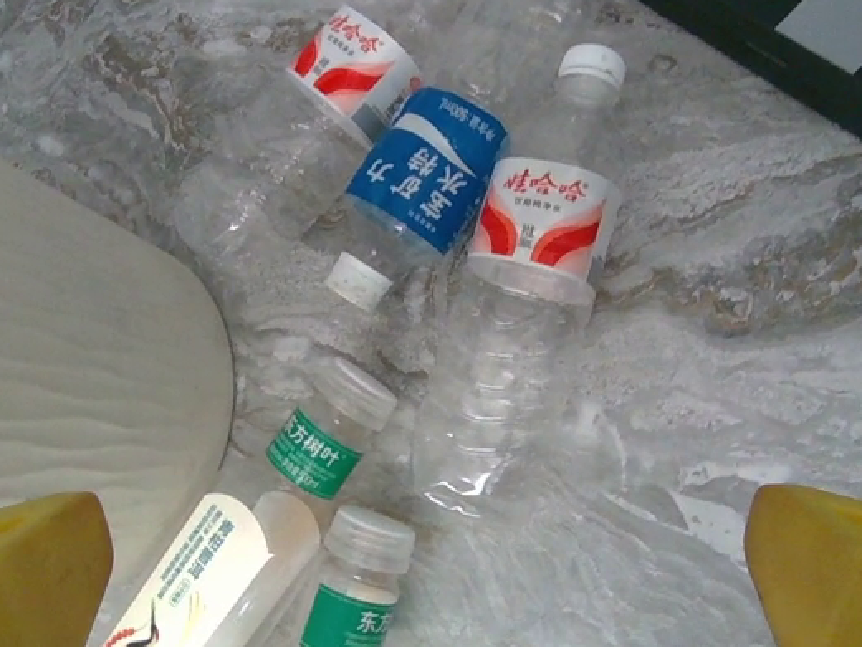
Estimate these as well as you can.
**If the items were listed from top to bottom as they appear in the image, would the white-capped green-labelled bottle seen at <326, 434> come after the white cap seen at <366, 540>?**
No.

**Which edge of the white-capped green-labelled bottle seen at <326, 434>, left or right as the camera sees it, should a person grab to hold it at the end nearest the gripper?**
Right.

